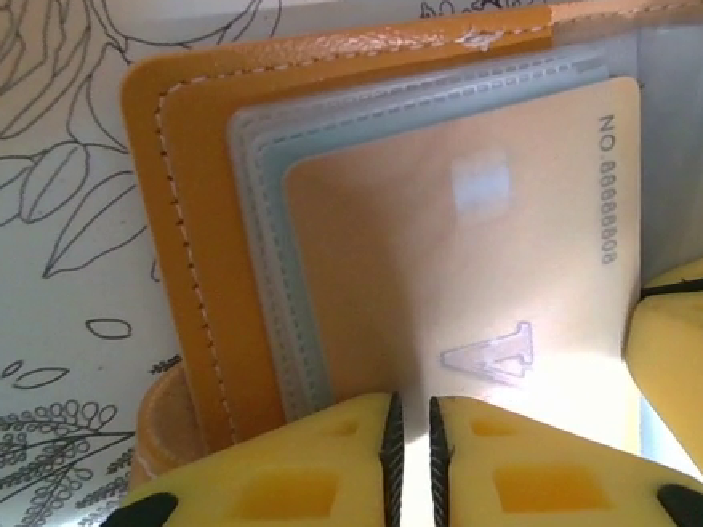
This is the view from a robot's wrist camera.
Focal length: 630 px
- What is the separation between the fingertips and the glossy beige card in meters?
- 0.028 metres.
